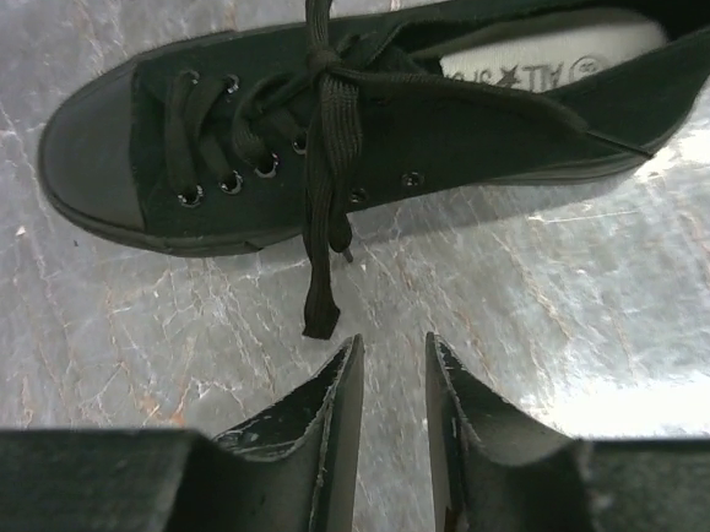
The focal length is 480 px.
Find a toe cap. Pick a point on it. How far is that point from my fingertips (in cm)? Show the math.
Where the fingertips would meet: pixel (393, 347), depth ≈ 14.9 cm
Toe cap: pixel (86, 172), depth ≈ 17.8 cm
Ahead = object depth − fingertip depth = 17.8 − 14.9 = 2.9 cm
Right of the fingertips ≈ -11.6 cm
Down from the fingertips ≈ -6.2 cm
Distance = √(ahead² + right² + down²) = √(2.9² + (-11.6)² + (-6.2)²) = 13.5 cm
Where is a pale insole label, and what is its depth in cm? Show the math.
Pixel: (543, 53)
Edges: (444, 72), (664, 32)
Size in pixels = √((664 − 444)² + (72 − 32)²) = 224 px
Actual size ≈ 7.6 cm
Depth = focal length × actual size / size in pixels = 480 × 7.6 / 224 = 16.3 cm
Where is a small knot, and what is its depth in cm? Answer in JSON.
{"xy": [323, 59], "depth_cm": 13.3}
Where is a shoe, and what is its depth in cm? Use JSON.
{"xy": [225, 144], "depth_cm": 17.0}
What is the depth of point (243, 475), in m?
0.044
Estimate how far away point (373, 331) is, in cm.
20.4
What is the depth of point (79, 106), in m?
0.184
